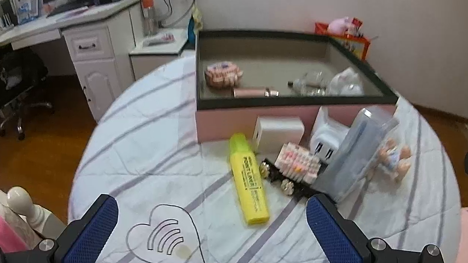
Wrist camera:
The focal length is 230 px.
Q: If the black strip is the target, which direction of camera turn would worsen the aim, right or left?
[A] right
[B] left
A: B
Q: To slip past the black strip without contact, should the gripper travel along the right or left part of the frame?
[A] left
[B] right
A: A
